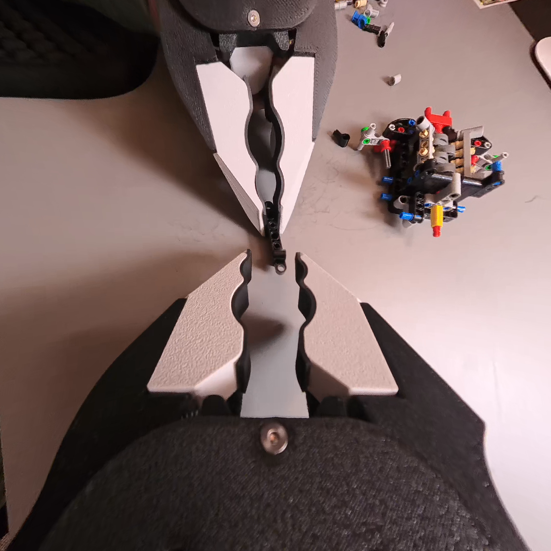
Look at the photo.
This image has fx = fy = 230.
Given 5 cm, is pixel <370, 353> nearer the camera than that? No
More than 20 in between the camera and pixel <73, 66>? No
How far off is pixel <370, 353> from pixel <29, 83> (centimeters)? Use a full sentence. The Euclidean distance from pixel <29, 83> to pixel <370, 353> measures 31.0 cm.
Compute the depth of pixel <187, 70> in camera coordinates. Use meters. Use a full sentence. The distance between the lens and pixel <187, 70> is 0.120 m.
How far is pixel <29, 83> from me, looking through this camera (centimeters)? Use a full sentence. From the lens, pixel <29, 83> is about 18.5 cm away.
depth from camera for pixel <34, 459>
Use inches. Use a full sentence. From the lens, pixel <34, 459> is about 5.4 in away.
